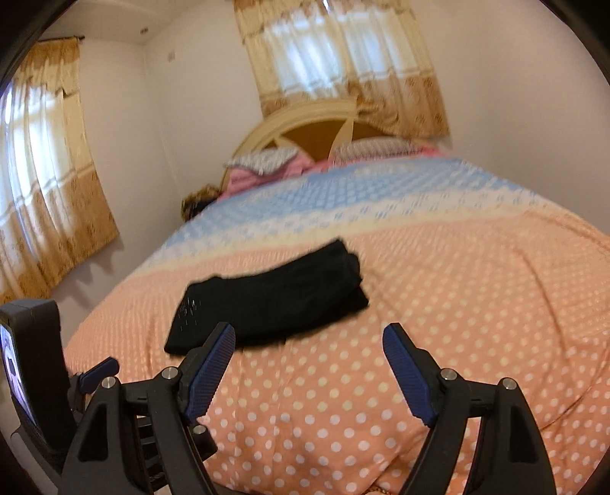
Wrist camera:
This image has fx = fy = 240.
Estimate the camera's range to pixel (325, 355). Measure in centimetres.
That's 24 cm.

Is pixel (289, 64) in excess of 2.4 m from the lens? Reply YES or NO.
NO

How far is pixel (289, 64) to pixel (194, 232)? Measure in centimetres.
That's roughly 156 cm.

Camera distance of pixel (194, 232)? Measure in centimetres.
Estimated at 89 cm.

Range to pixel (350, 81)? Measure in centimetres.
Looks like 139 cm.

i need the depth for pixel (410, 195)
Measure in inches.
About 25 in from the camera.

